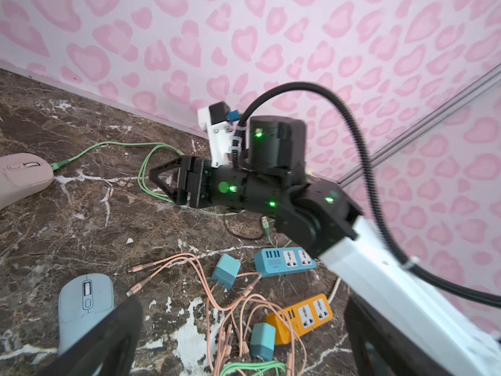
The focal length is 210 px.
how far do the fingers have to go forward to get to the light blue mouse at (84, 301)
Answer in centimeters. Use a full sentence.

For the fingertips to be even with the light blue mouse at (84, 301), the arm must advance 11.3 cm.

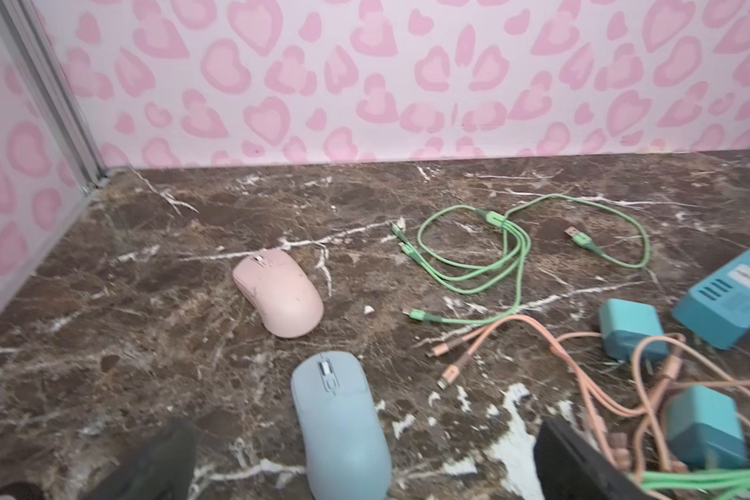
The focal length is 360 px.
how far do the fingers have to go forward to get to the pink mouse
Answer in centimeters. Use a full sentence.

For the fingertips to be even with the pink mouse, the arm must advance 21.4 cm.

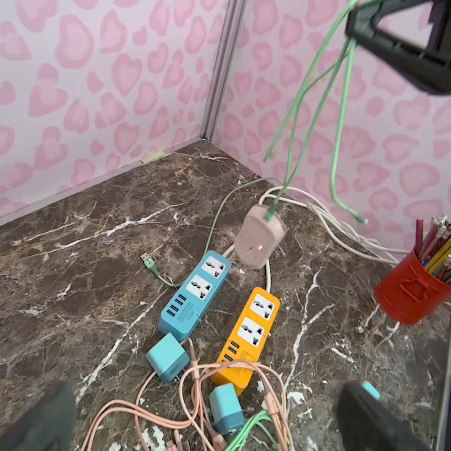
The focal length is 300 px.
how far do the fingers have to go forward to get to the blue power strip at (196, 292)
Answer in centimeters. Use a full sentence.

For the fingertips to be even with the blue power strip at (196, 292), the arm must advance 31.3 cm.

